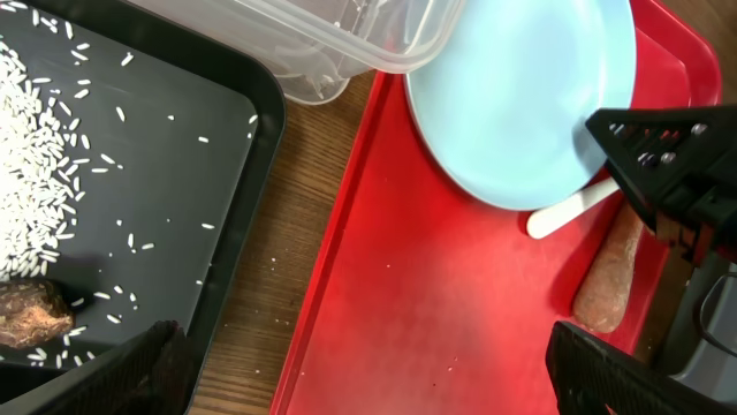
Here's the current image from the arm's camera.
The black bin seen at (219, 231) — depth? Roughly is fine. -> 21 centimeters
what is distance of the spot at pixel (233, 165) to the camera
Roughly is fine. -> 20 centimeters
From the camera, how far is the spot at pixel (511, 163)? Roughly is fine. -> 27 centimeters
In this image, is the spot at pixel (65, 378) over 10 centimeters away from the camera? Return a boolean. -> False
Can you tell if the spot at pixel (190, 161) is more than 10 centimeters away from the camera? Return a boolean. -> True
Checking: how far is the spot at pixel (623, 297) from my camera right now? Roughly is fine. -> 29 centimeters
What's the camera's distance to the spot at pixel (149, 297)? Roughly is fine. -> 20 centimeters
